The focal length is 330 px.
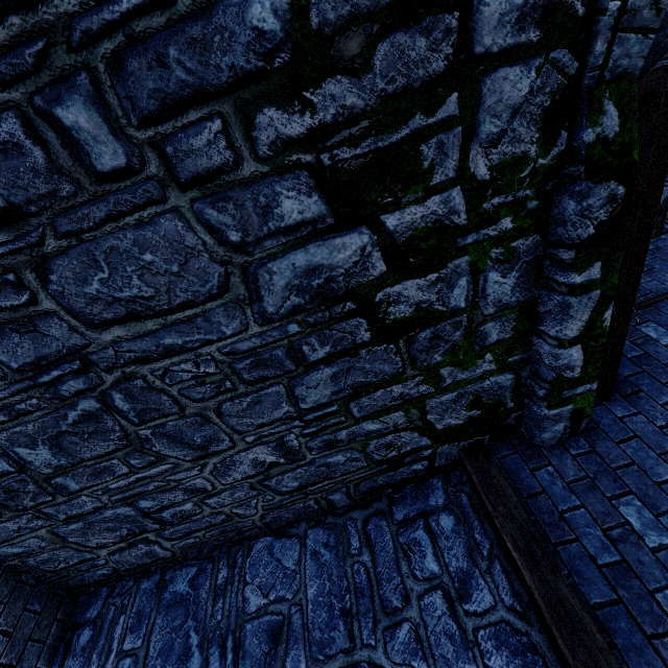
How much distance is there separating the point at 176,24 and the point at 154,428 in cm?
236

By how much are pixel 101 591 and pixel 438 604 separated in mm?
3658

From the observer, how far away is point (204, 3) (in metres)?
1.27

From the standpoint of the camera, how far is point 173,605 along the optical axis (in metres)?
3.36

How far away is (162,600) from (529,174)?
487cm

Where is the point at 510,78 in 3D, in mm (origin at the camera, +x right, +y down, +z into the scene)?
(823, -1187, 1554)

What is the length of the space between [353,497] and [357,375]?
5.54 feet

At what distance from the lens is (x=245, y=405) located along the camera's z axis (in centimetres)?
249

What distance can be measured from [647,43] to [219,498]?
162 inches

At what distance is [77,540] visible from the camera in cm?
316

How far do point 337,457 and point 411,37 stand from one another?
289 centimetres

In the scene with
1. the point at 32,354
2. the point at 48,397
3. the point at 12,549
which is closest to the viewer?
the point at 32,354

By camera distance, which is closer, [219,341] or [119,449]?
[219,341]

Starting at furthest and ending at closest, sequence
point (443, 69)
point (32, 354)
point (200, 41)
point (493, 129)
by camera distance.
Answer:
point (32, 354)
point (493, 129)
point (443, 69)
point (200, 41)

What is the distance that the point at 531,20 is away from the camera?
1.44 meters

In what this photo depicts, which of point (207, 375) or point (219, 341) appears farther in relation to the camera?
point (207, 375)

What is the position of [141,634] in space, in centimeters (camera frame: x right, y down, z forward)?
(-188, 293, 326)

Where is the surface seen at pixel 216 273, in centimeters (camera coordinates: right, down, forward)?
(-66, -34, 188)

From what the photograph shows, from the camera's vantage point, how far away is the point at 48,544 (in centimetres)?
313

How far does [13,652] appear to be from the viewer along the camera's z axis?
3.06 m

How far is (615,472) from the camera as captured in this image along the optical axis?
2723 millimetres

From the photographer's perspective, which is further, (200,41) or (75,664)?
(75,664)

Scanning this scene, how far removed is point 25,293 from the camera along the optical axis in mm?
1786
